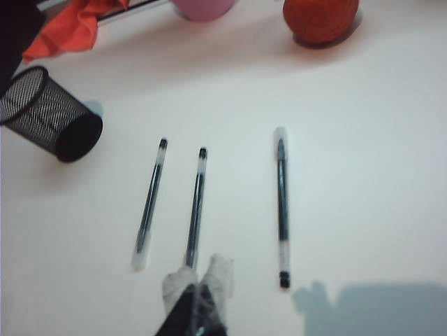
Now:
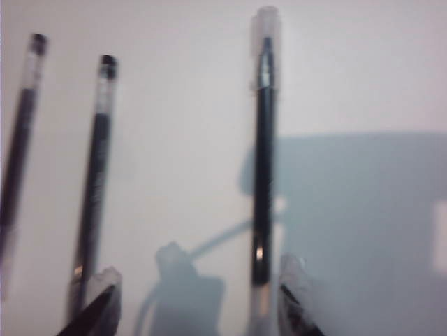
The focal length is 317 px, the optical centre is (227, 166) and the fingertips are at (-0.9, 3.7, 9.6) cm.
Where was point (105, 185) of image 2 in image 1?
[202, 206]
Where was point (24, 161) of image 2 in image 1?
[155, 199]
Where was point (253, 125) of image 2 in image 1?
[275, 176]
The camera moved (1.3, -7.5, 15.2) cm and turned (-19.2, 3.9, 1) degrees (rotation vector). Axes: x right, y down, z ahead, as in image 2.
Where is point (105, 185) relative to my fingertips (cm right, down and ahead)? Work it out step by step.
Same point in image 1: (202, 206)
Lens distortion: small
Without the rotation = (202, 206) rotated by (19.2, -3.9, -1) degrees = (179, 99)
Shift in y = 99 - 185 = -86 px
Pixels from centre = 99 - 166 = -67 px
Depth = (focal length · move down - pixels from centre · move ahead) / shift = (317 · (-7.5) - (-67) · 15.2) / (-86) = (-2377.5 - (-1018.4)) / (-86) = -1359.1 / (-86) = 15.8 cm
Right of the camera = (x - centre x) · depth / focal length = (105 - 227) · 15.8 / 317 = -6.1 cm
Down from the camera = (y - centre y) · depth / focal length = (185 - 166) · 15.8 / 317 = 0.9 cm
From the fingertips = (right, down, depth) - fingertips = (-6.1, 0.9, 15.8) - (-0.9, 3.7, 9.6) = (-5.2, -2.8, 6.2) cm
Would the fingertips close on that exact spot? no
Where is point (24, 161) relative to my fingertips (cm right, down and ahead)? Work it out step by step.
Same point in image 1: (155, 199)
Lens distortion: small
Without the rotation = (155, 199) rotated by (19.2, -3.9, -1) degrees = (130, 92)
Shift in x = 130 - 24 = 106 px
Pixels from centre = 130 - 227 = -97 px
Depth = (focal length · move right - pixels from centre · move ahead) / shift = (317 · 1.3 - (-97) · 15.2) / 106 = (412.1 - (-1474.4)) / 106 = 1886.5 / 106 = 17.8 cm
Right of the camera = (x - centre x) · depth / focal length = (24 - 227) · 17.8 / 317 = -11.4 cm
Down from the camera = (y - centre y) · depth / focal length = (161 - 166) · 17.8 / 317 = -0.3 cm
From the fingertips = (right, down, depth) - fingertips = (-11.4, -0.3, 17.8) - (-0.9, 3.7, 9.6) = (-10.5, -4.0, 8.2) cm
Would the fingertips close on that exact spot? no
